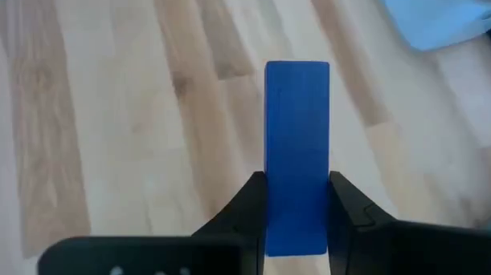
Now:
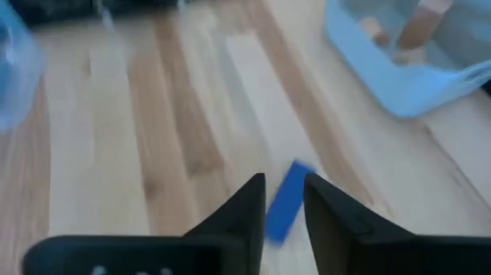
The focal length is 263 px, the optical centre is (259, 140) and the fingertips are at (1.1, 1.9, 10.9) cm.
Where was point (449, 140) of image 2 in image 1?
[455, 78]
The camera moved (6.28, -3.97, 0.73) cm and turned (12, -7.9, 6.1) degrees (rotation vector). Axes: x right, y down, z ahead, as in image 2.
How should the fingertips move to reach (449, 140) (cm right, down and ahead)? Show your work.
Same point in image 1: (455, 78)
Lens distortion: small
Without the rotation = (455, 78) rotated by (-12, 7.9, -6.1) degrees = (503, 106)
Disparity in x = 503 - 449 = 54 px
Pixels from centre = 503 - 259 = 244 px
Depth = (focal length · move right - pixels from centre · move ahead) / disparity = (263 · 6.28 - 244 · 0.73) / 54 = (1651.64 - 178.12) / 54 = 1473.52 / 54 = 27.3 cm
Right of the camera ≈ 20.0 cm
Down from the camera ≈ 0.0 cm
From the fingertips = (right, down, depth) - fingertips = (20.0, 0.0, 27.3) - (1.1, 1.9, 10.9) = (18.9, -1.9, 16.4) cm
Between the fingers? no
